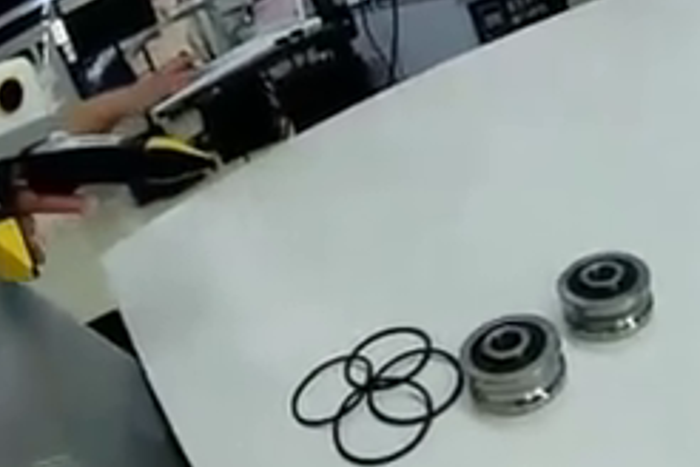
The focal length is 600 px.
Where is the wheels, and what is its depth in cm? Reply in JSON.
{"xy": [513, 365], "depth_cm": 22.2}
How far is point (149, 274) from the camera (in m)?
0.497
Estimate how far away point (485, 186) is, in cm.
41.0
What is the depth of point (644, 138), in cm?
39.8
